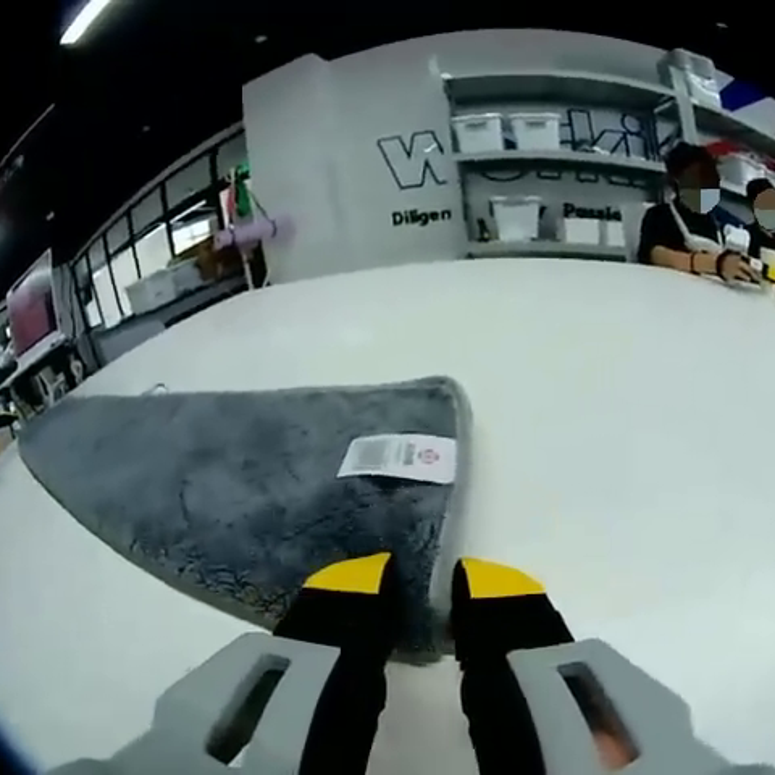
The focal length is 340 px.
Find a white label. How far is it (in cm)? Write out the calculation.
Pixel: (406, 456)
Edge pixels: (345, 453), (455, 460)
Size in the image = sqrt((455 - 345)**2 + (460 - 453)**2) = 110 px
Real size ~ 5.3 cm
Distance = focal length * real size / size in the image = 340 * 5.3 / 110 = 16.4 cm
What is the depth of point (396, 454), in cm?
15.8
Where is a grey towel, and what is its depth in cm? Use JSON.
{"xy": [212, 488], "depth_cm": 15.6}
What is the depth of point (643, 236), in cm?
88.7
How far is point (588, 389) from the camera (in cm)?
22.0
